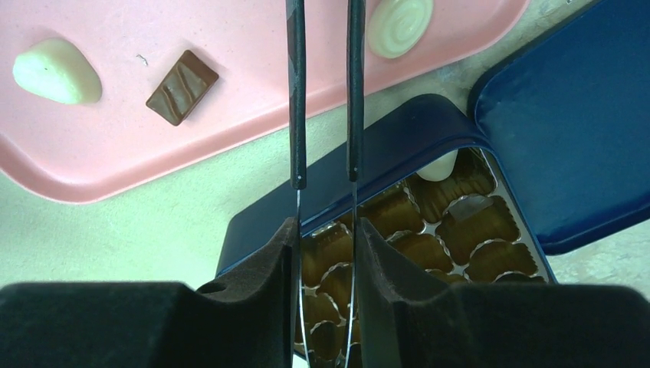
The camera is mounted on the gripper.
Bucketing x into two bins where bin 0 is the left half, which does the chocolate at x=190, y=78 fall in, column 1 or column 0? column 0
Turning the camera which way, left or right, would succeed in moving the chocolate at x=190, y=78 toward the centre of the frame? left
